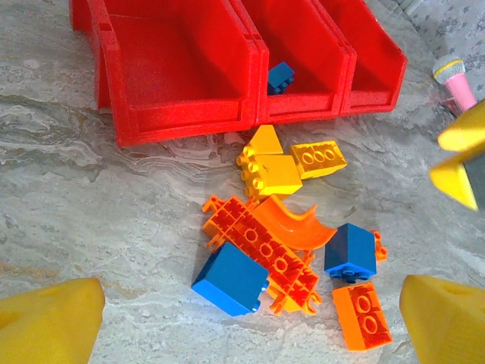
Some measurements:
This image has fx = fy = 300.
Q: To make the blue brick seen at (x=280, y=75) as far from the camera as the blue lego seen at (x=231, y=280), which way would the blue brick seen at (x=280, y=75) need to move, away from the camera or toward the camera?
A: toward the camera
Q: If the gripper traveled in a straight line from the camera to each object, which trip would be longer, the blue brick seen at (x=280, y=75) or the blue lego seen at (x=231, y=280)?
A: the blue brick
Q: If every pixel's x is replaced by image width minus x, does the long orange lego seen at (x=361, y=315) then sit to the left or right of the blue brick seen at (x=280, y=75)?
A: left
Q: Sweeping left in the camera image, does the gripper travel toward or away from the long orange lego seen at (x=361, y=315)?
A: away from
